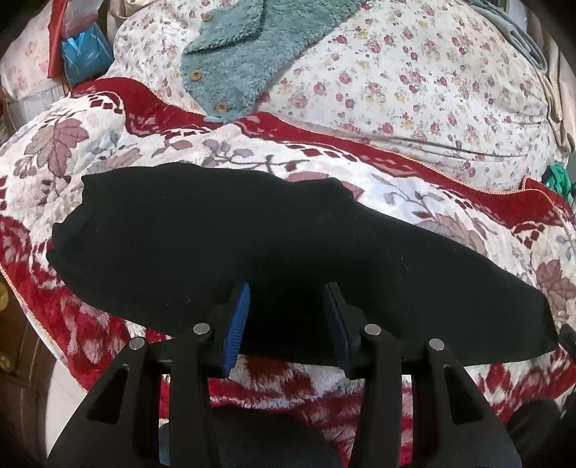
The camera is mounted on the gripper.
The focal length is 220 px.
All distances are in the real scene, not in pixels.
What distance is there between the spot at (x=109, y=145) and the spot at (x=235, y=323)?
45.8 cm.
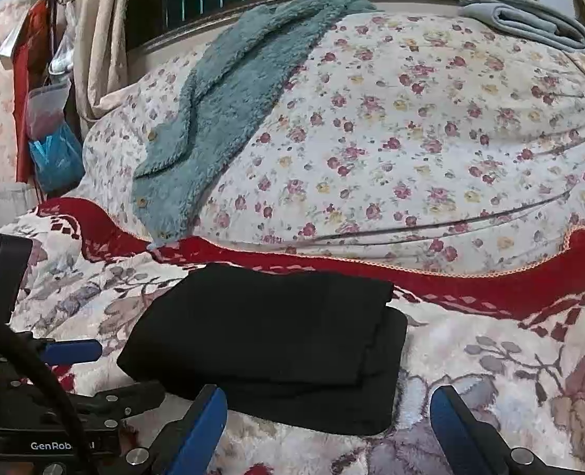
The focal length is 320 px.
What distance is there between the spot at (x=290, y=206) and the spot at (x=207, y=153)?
24.1 cm.
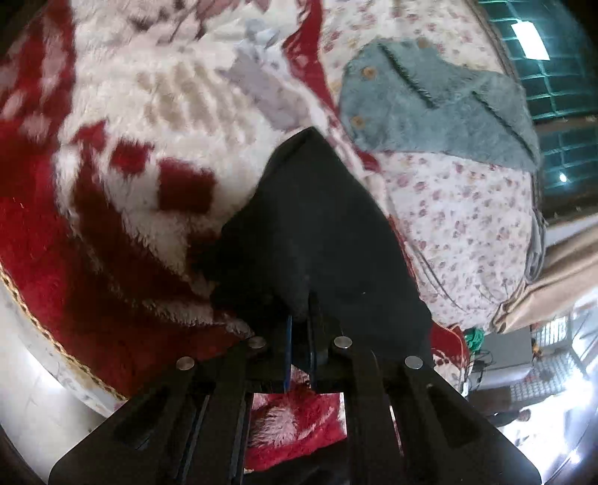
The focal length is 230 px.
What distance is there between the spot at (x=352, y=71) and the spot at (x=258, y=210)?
41.7 cm.
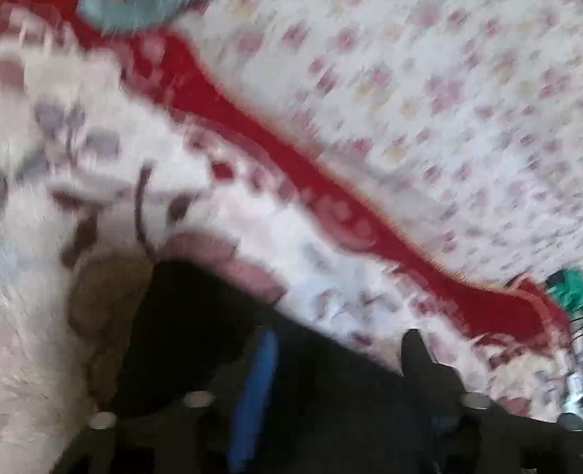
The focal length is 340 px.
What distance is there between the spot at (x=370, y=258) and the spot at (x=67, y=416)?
30.3 cm.
